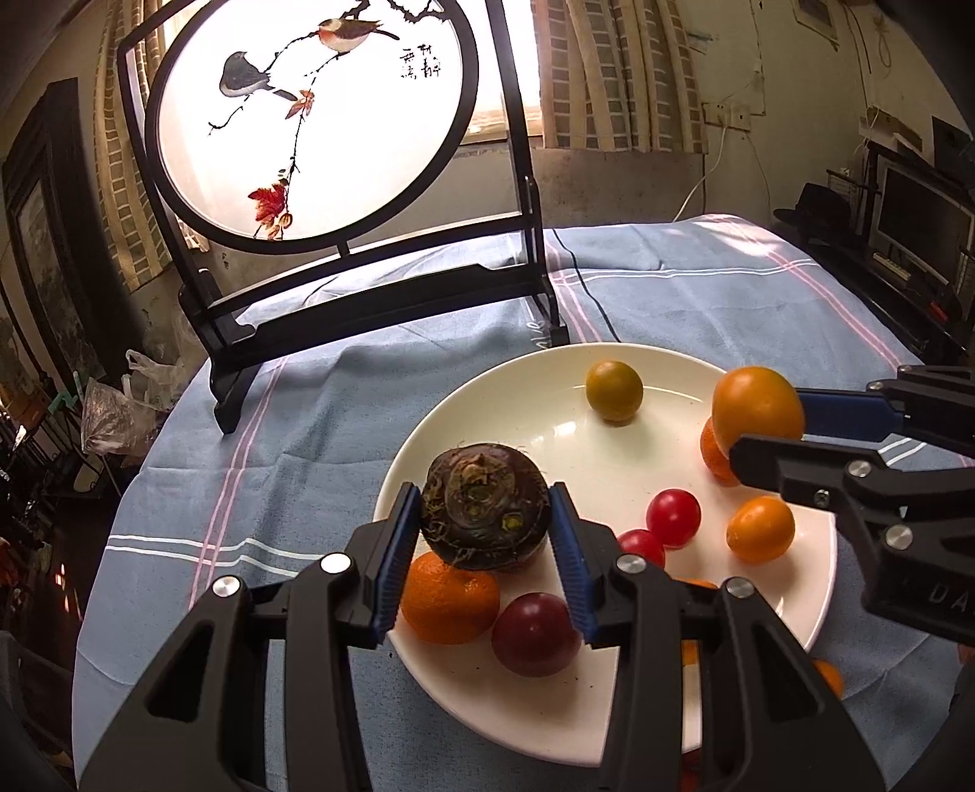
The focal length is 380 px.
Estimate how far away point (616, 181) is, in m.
0.868
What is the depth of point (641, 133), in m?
0.646
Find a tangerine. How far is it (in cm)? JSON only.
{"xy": [448, 603], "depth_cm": 13.7}
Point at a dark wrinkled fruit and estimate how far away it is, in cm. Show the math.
Location: (485, 496)
Endpoints: (422, 506), (549, 506)
Apparent span = 549 - 422 = 127 px
True span ≈ 3.8 cm
Depth = focal length * true span / apparent span = 380 * 3.8 / 127 = 11.4 cm
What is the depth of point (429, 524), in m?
0.106
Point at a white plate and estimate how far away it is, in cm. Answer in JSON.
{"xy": [529, 405], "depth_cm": 25.6}
